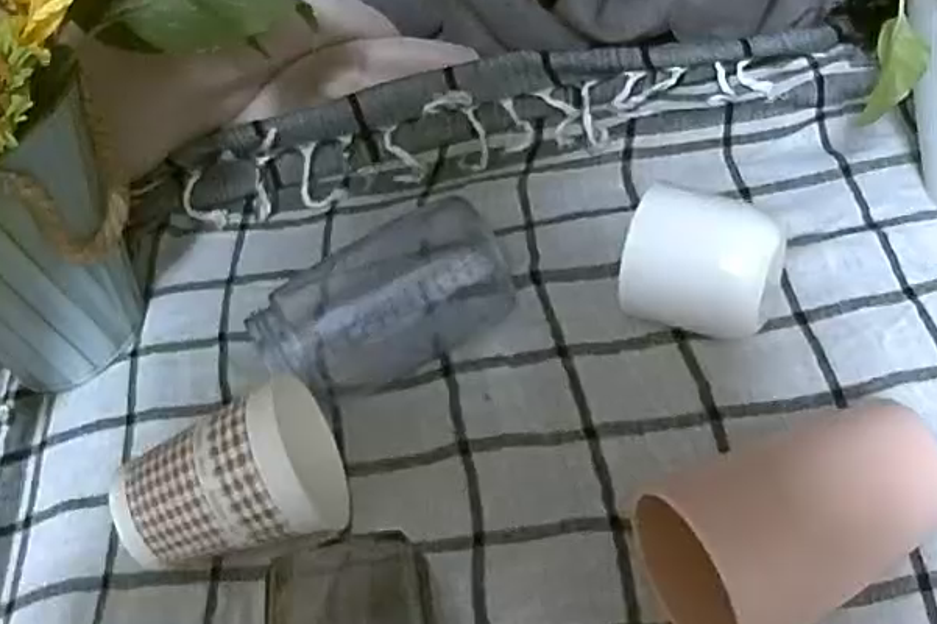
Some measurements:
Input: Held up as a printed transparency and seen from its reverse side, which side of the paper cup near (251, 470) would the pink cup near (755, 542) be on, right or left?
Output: Left
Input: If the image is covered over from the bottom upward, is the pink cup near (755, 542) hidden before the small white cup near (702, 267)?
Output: Yes
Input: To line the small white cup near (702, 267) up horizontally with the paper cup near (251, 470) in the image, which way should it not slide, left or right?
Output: Right
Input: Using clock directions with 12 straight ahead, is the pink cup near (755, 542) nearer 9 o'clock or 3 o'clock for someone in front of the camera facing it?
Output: 9 o'clock
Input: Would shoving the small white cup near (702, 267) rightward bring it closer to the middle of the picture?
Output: No
